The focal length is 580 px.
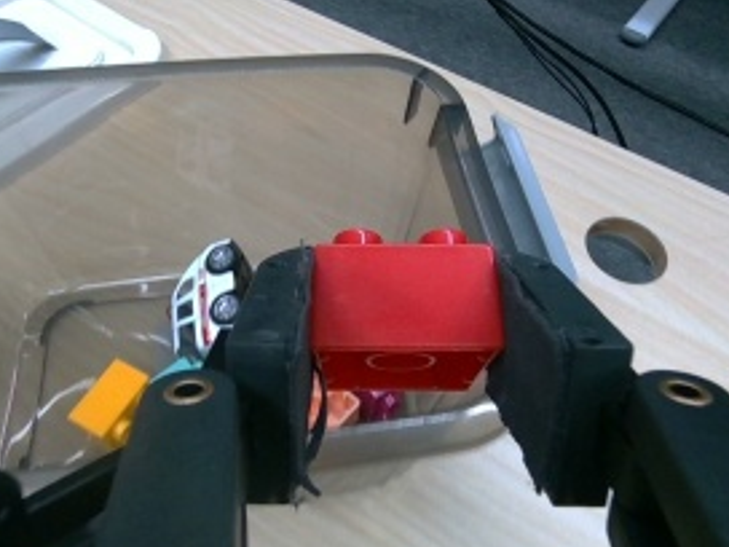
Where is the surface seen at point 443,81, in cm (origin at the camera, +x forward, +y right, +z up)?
(23.5, 3.2, 7.8)

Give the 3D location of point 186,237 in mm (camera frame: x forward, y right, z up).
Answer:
(310, -96, 20)

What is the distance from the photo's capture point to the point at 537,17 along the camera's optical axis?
1.58 meters

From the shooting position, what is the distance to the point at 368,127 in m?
0.26

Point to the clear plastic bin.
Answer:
(121,178)

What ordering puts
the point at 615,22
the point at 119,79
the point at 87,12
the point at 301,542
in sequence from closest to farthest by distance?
the point at 119,79, the point at 301,542, the point at 87,12, the point at 615,22

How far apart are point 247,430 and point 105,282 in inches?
10.81

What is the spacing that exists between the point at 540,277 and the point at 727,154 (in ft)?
5.00

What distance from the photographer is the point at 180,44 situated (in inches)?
17.19

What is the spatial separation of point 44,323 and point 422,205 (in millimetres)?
209

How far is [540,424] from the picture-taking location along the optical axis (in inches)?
3.17

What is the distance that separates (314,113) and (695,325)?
244 millimetres

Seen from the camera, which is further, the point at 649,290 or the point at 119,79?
the point at 649,290

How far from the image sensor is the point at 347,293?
0.329 ft

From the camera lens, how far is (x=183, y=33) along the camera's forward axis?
44.3cm

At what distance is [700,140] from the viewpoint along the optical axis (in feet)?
4.50

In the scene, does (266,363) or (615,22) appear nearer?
(266,363)

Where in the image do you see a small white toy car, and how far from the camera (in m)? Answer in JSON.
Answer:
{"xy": [213, 288], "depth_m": 0.272}

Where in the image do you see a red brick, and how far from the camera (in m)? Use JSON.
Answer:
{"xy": [403, 301], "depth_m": 0.099}

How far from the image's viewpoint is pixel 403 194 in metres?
0.27
